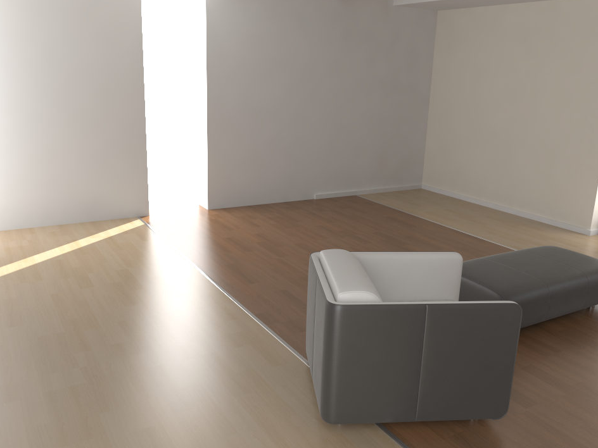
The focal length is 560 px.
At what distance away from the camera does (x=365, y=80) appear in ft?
24.3

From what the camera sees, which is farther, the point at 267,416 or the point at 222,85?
the point at 222,85

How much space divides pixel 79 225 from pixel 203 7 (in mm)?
2716

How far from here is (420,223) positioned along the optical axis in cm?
644

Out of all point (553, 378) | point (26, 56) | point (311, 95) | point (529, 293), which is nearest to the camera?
point (553, 378)

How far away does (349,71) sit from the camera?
23.8 ft

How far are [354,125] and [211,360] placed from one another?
488 cm

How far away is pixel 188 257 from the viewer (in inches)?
198

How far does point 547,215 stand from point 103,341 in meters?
5.25

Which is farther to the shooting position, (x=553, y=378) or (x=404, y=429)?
(x=553, y=378)

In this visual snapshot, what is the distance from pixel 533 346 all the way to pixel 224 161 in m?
4.19

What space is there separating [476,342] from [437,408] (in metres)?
0.38

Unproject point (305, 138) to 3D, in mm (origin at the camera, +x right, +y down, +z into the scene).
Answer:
(77, -1086, 7152)

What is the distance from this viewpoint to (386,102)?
7.67m

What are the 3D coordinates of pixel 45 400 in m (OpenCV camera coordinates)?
(-1.28, 0.89, 2.85)

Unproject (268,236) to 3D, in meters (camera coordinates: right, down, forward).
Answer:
(-0.31, 0.13, 5.74)

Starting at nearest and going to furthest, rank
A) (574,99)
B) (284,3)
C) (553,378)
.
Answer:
(553,378), (574,99), (284,3)

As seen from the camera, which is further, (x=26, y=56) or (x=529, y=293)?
(x=26, y=56)

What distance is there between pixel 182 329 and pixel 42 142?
305cm

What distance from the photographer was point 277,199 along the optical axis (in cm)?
717

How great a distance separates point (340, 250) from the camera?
3099 millimetres

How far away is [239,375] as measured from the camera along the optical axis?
3139mm

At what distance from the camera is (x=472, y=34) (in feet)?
23.8
